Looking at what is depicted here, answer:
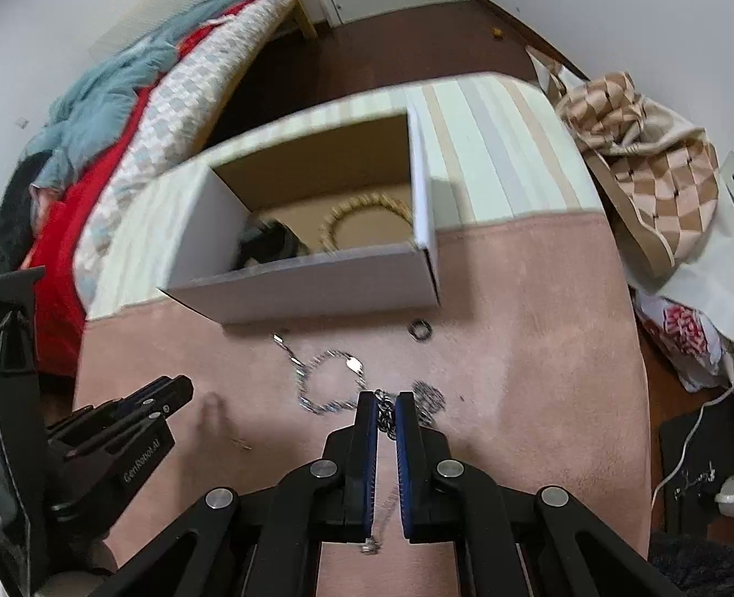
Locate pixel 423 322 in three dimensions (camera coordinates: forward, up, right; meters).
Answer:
(0.212, -0.015, 0.036)

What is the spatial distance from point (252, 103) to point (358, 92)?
0.59m

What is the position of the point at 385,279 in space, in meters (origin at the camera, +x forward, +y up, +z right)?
(0.184, 0.011, 0.010)

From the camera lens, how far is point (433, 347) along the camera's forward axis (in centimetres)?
20.5

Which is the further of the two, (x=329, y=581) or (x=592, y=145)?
(x=592, y=145)

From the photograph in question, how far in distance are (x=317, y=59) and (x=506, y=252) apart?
1809 millimetres

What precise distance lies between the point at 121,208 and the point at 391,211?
0.47 m

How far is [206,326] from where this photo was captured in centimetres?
26.9

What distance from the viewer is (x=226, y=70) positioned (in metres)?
0.68

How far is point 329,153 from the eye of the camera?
9.68 inches

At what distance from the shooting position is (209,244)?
0.822 feet

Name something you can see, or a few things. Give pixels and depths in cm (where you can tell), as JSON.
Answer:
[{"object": "silver chain", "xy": [386, 409]}, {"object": "gold beaded bracelet", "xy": [366, 217]}, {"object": "silver bracelet", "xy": [328, 387]}, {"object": "checkered bag", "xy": [651, 162], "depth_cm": 44.3}, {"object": "open white box", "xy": [300, 288], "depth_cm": 19.7}]

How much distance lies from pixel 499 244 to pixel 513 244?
0.01m

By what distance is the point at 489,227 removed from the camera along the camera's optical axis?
0.23 metres

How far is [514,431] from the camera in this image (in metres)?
0.17

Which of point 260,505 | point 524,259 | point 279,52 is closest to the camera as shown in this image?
point 260,505

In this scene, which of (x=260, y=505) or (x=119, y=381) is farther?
(x=119, y=381)

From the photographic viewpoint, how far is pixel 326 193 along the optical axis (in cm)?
28.5
